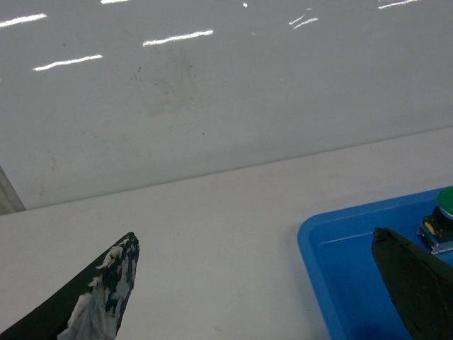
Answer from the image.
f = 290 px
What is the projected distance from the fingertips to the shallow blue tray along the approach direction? About 18.6 centimetres, forward only.
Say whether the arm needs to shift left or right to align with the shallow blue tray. Right, that's it.
